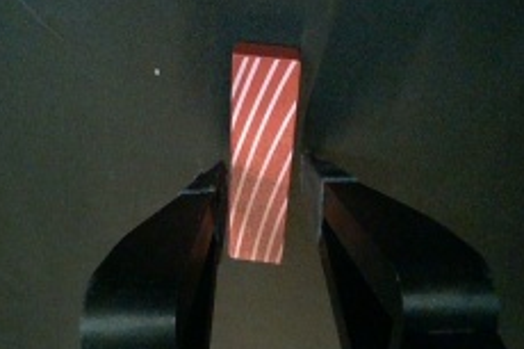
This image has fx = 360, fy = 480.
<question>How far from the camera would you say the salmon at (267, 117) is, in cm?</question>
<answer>12.6 centimeters.</answer>
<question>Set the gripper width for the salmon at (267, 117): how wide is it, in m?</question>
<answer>0.022 meters, roughly.</answer>
